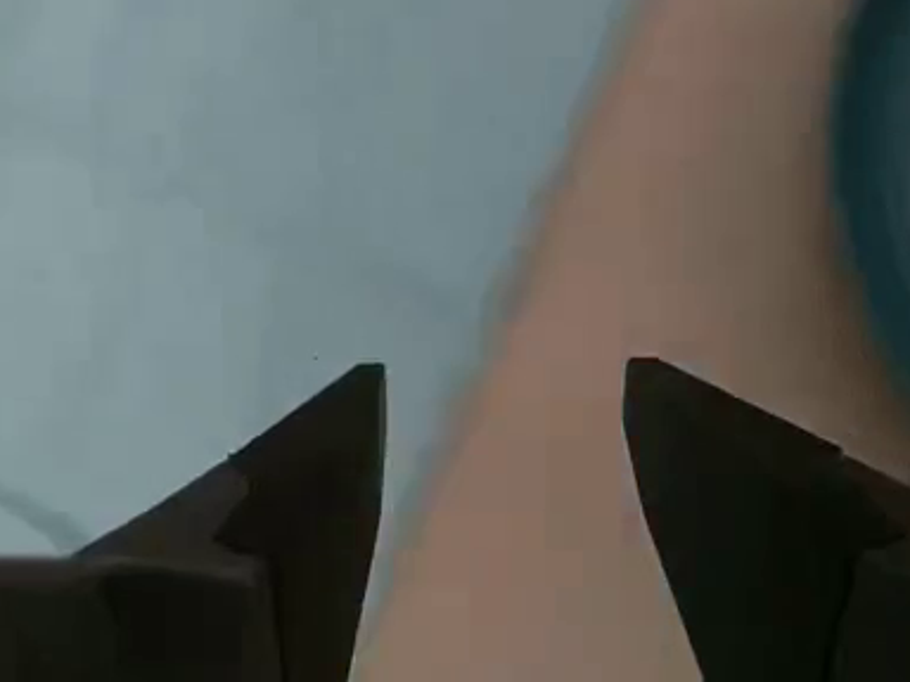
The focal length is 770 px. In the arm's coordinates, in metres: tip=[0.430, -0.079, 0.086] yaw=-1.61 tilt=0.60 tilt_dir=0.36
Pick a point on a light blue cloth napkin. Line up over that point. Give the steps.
Light blue cloth napkin: at (259, 74)
Going straight down, the gripper lands at: (567, 405)
Offset right in the image ~ -0.089 m
Offset up in the image ~ 0.099 m
Image right, in the arm's axes = (cos(yaw), sin(yaw)) = (cos(-1.61), sin(-1.61)) = (-0.039, -0.999)
Image up, in the arm's axes = (-sin(yaw), cos(yaw)) = (0.999, -0.039)
Move = offset right * image right + offset up * image up = -0.089 * (-0.039, -0.999) + 0.099 * (0.999, -0.039) = (0.102, 0.085) m
Target = tip + move = (0.430, -0.079) + (0.102, 0.085) = (0.532, 0.006) m
Length of the move = sqrt(0.102**2 + 0.085**2) = 0.133 m
Lined up already (within 0.02 m)? 0.133 >= 0.02, so no
